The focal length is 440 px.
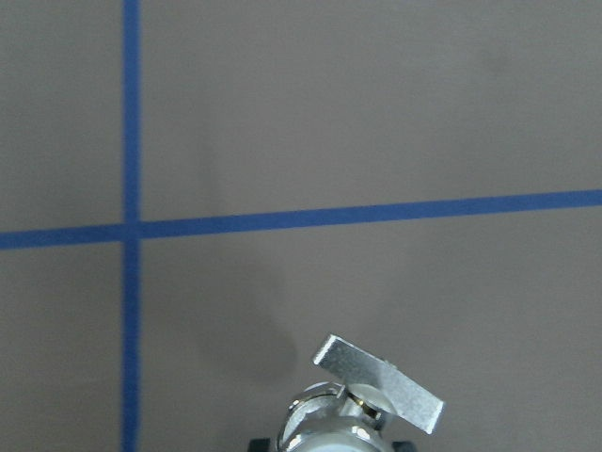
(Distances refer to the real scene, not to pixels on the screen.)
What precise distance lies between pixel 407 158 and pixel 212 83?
0.12 metres

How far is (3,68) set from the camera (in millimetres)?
251

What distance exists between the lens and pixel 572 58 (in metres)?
0.27

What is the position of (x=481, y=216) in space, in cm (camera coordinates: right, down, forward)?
(10.6, -0.7, 25.8)

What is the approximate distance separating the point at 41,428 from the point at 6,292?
0.255 ft

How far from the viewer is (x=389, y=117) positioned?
26.0 cm

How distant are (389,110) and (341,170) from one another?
1.83 inches

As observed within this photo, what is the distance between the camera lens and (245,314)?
24.8 centimetres

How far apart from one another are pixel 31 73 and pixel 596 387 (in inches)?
14.86

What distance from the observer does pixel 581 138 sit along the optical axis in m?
0.27

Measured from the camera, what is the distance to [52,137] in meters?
0.25

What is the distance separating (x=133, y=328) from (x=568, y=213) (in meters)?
0.26

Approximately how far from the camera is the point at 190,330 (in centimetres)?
24.6

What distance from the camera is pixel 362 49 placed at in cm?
26.2

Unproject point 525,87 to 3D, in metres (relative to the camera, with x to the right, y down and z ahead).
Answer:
(0.136, -0.085, 0.265)

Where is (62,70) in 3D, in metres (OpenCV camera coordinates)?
(-0.138, -0.091, 0.253)

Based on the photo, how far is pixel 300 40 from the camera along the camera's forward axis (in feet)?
0.86

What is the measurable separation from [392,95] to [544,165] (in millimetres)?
100
